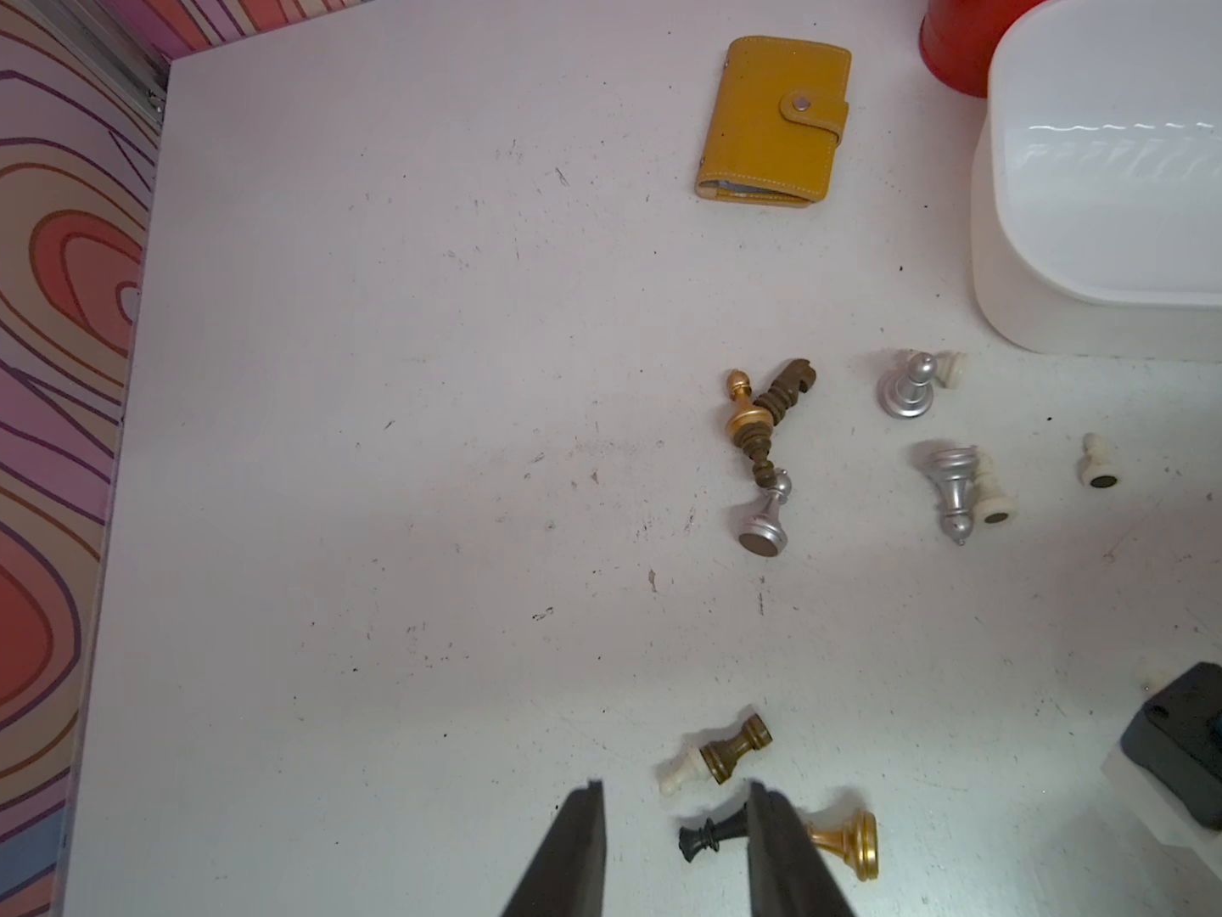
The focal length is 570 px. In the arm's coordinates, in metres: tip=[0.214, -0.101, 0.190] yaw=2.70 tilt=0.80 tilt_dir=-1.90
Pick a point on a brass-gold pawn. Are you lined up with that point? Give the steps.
Brass-gold pawn: at (720, 751)
Where the gripper would land if lowered straight down: (714, 751)
Offset right in the image ≈ 0.004 m
Offset up in the image ≈ -0.001 m
Image right, in the arm's axes = (cos(yaw), sin(yaw)) = (cos(2.70), sin(2.70)) = (-0.904, 0.427)
Image up, in the arm's axes = (-sin(yaw), cos(yaw)) = (-0.427, -0.904)
Move = offset right × image right + offset up × image up = 0.004 × (-0.904, 0.427) + (-0.001) × (-0.427, -0.904) = (-0.003, 0.003) m
New position = tip + move = (0.214, -0.101) + (-0.003, 0.003) = (0.211, -0.098) m
Length of the move = √((-0.003)² + 0.003²) = 0.004 m
Lined up (within 0.02 m)? 0.004 < 0.02, so yes
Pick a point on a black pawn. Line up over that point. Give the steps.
Black pawn: at (703, 836)
Where the gripper would land if lowered straight down: (714, 751)
Offset right in the image ≈ -0.005 m
Offset up in the image ≈ -0.033 m
Image right, in the arm's axes = (cos(yaw), sin(yaw)) = (cos(2.70), sin(2.70)) = (-0.904, 0.427)
Image up, in the arm's axes = (-sin(yaw), cos(yaw)) = (-0.427, -0.904)
Move = offset right × image right + offset up × image up = -0.005 × (-0.904, 0.427) + (-0.033) × (-0.427, -0.904) = (0.019, 0.028) m
New position = tip + move = (0.214, -0.101) + (0.019, 0.028) = (0.233, -0.073) m
Length of the move = √(0.019² + 0.028²) = 0.034 m
Lined up before moving (within 0.02 m)? 0.034 ≥ 0.02, so no
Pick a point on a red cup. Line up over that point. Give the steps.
Red cup: at (958, 69)
Where the gripper would land if lowered straight down: (714, 751)
Offset right in the image ≈ 0.156 m
Offset up in the image ≈ 0.355 m
Image right, in the arm's axes = (cos(yaw), sin(yaw)) = (cos(2.70), sin(2.70)) = (-0.904, 0.427)
Image up, in the arm's axes = (-sin(yaw), cos(yaw)) = (-0.427, -0.904)
Move = offset right × image right + offset up × image up = 0.156 × (-0.904, 0.427) + 0.355 × (-0.427, -0.904) = (-0.293, -0.254) m
New position = tip + move = (0.214, -0.101) + (-0.293, -0.254) = (-0.079, -0.355) m
Length of the move = √((-0.293)² + (-0.254)²) = 0.388 m
Lined up before moving (within 0.02 m)? 0.388 ≥ 0.02, so no
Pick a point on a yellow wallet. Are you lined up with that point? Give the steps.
Yellow wallet: at (782, 108)
Where the gripper would land if lowered straight down: (714, 751)
Offset right in the image ≈ 0.051 m
Offset up in the image ≈ 0.335 m
Image right, in the arm's axes = (cos(yaw), sin(yaw)) = (cos(2.70), sin(2.70)) = (-0.904, 0.427)
Image up, in the arm's axes = (-sin(yaw), cos(yaw)) = (-0.427, -0.904)
Move = offset right × image right + offset up × image up = 0.051 × (-0.904, 0.427) + 0.335 × (-0.427, -0.904) = (-0.189, -0.281) m
New position = tip + move = (0.214, -0.101) + (-0.189, -0.281) = (0.025, -0.382) m
Length of the move = √((-0.189)² + (-0.281)²) = 0.339 m
Lined up (within 0.02 m)? 0.339 ≥ 0.02, so no
